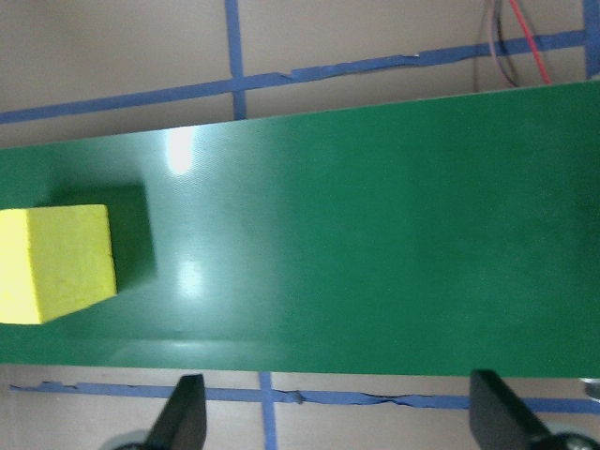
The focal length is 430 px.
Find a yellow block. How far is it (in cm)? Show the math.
Position in the image: (55, 265)
Edge pixels: (53, 206), (59, 317)
Span in pixels = √((59 − 53)² + (317 − 206)²) = 111 px
Actual span ≈ 6.3 cm
Depth = focal length × actual span / span in pixels = 430 × 6.3 / 111 = 24.4 cm
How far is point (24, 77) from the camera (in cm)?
36.7
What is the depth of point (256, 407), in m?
0.343
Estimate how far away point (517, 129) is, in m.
0.220
